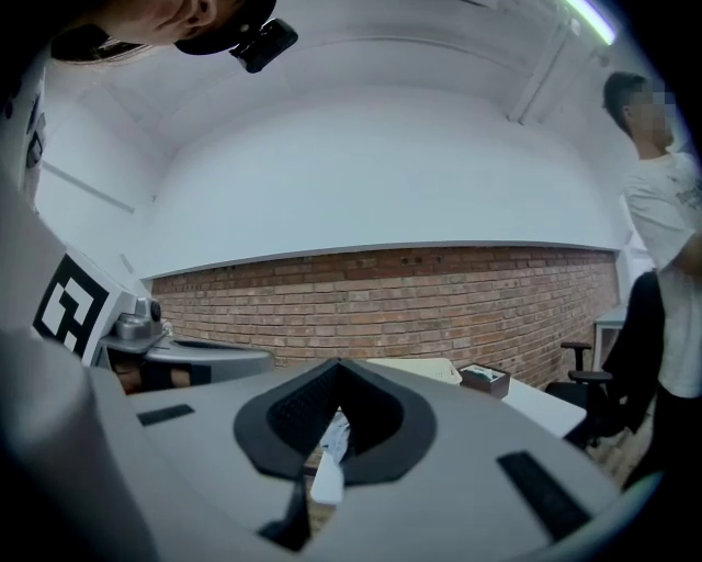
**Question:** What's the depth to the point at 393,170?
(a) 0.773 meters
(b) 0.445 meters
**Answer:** (a) 0.773 meters

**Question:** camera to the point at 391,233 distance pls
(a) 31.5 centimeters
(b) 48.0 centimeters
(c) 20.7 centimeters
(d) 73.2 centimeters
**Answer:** (d) 73.2 centimeters

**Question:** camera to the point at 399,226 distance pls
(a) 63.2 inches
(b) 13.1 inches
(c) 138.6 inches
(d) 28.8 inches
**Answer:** (d) 28.8 inches

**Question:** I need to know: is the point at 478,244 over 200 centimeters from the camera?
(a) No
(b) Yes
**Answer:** (a) No

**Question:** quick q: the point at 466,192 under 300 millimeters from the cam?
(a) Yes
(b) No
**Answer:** (b) No

